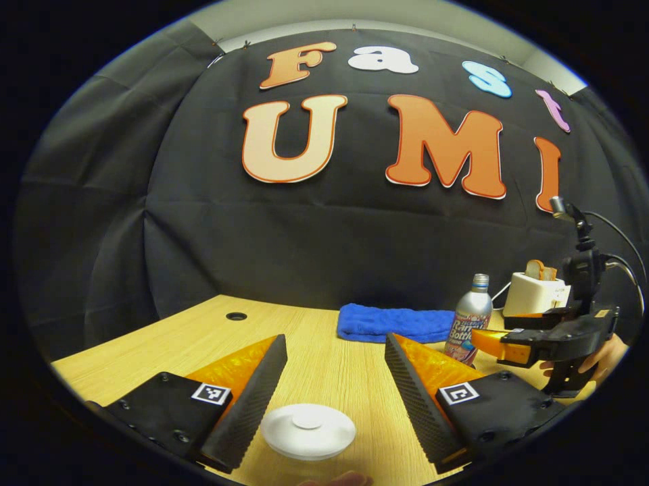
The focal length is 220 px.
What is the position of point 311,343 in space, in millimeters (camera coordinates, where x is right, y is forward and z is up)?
(-30, 416, -242)

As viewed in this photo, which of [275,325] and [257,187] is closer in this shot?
[275,325]

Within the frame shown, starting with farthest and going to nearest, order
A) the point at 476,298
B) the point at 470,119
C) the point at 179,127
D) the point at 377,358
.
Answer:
the point at 179,127, the point at 470,119, the point at 377,358, the point at 476,298

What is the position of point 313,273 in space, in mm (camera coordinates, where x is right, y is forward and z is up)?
(-32, 603, -98)

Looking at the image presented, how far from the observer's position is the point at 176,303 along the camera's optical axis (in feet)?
1.976

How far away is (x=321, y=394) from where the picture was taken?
9.41 inches

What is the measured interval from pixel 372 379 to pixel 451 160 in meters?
0.599

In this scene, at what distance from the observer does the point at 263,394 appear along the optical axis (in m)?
0.084

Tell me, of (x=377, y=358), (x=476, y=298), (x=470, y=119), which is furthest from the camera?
(x=470, y=119)

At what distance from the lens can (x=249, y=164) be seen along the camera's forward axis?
0.586 m

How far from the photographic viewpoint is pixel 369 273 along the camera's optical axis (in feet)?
1.878

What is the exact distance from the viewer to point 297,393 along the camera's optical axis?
0.238m

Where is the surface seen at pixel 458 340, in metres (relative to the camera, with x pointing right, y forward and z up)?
(0.208, 0.257, -0.172)

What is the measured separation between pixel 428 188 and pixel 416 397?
1.796 feet

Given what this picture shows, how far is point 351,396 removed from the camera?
23.4 centimetres

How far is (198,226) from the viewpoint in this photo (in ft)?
1.955

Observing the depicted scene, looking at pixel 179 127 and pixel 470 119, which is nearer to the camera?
pixel 470 119

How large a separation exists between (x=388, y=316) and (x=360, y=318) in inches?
2.93

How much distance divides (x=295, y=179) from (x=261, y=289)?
384mm

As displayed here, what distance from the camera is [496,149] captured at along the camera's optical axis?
1.402 ft

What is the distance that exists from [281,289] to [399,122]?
2.130 ft

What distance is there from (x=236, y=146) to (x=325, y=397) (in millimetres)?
742

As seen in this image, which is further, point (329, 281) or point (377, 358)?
point (329, 281)
